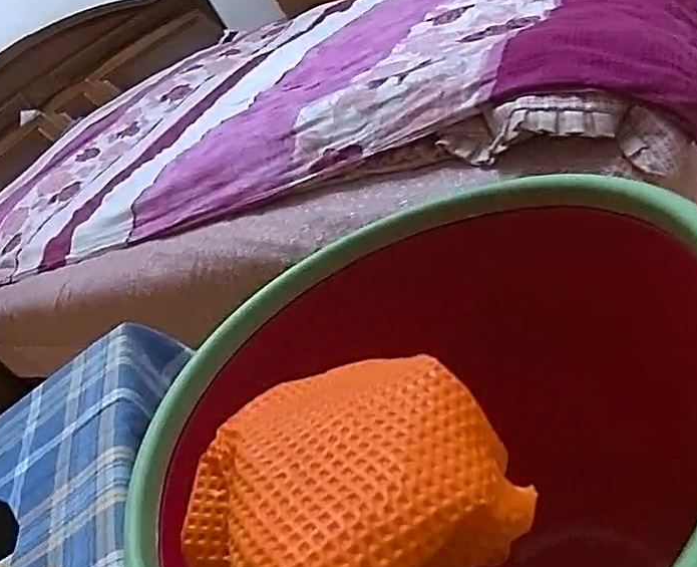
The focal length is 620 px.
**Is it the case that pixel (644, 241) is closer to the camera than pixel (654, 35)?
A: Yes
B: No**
A: Yes

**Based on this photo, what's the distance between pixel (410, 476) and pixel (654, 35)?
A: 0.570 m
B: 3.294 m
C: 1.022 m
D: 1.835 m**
A: 0.570 m

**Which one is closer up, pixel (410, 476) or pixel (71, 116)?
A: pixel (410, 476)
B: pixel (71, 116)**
A: pixel (410, 476)

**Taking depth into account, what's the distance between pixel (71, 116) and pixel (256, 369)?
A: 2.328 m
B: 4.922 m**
A: 2.328 m

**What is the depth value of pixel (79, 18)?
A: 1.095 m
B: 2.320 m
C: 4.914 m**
B: 2.320 m

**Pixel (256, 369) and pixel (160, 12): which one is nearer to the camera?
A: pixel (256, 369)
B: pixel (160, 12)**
A: pixel (256, 369)

